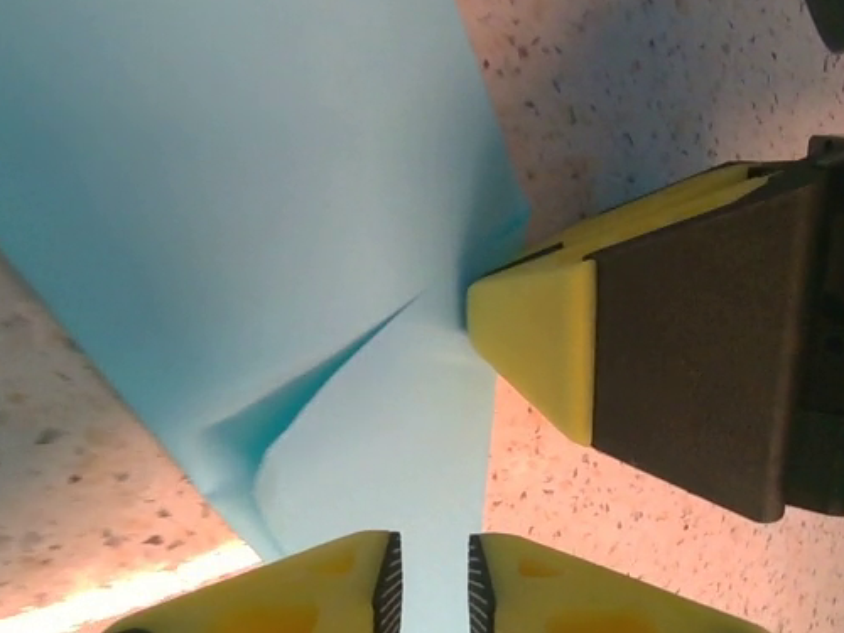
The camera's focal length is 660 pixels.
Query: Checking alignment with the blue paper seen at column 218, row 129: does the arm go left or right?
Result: Left.
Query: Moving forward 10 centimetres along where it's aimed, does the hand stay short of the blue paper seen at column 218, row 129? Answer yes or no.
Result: No.
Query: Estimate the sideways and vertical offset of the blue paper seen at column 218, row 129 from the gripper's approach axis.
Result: Left: 3.9 centimetres, up: 5.1 centimetres.
